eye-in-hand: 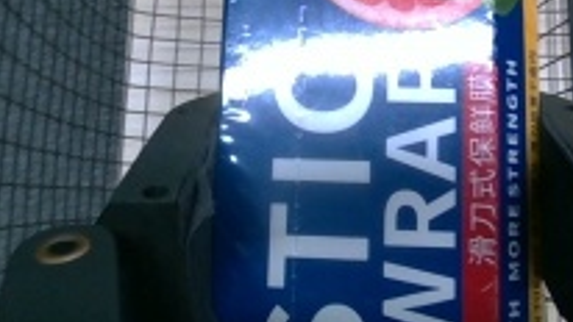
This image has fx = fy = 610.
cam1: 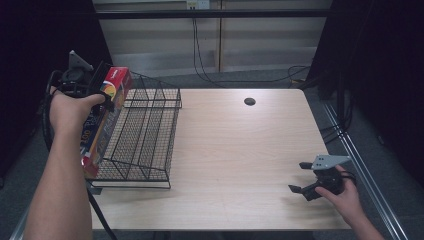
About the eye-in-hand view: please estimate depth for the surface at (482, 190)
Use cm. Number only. 8.5
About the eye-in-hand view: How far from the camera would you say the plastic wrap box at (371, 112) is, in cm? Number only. 8.7
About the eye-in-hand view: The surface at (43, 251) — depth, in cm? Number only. 7.1
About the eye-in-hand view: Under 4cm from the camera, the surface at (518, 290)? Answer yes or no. No
